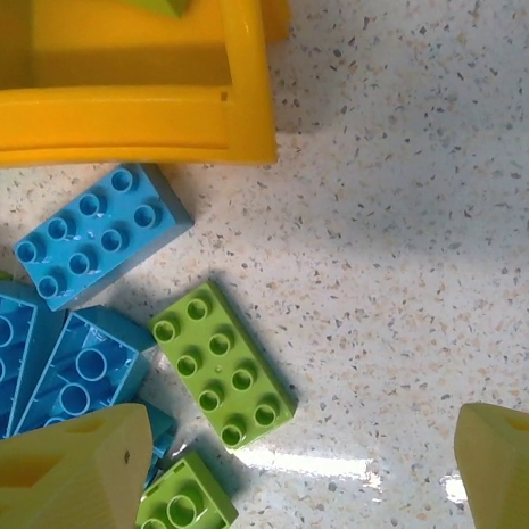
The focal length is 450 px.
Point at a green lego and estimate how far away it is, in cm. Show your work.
Pixel: (224, 364)
Opposite edges: (176, 301), (266, 432)
Size in pixels = √((266 - 176)² + (432 - 301)²) = 159 px
Real size ≈ 6.3 cm
Distance = focal length × real size / size in pixels = 450 × 6.3 / 159 = 17.8 cm
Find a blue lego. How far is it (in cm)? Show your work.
Pixel: (100, 236)
Opposite edges: (32, 282), (168, 186)
Size in pixels = √((168 - 32)² + (282 - 186)²) = 166 px
Real size ≈ 6.6 cm
Distance = focal length × real size / size in pixels = 450 × 6.6 / 166 = 17.9 cm
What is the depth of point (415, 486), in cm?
17.6
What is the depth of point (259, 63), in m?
0.125
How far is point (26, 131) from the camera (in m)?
0.152
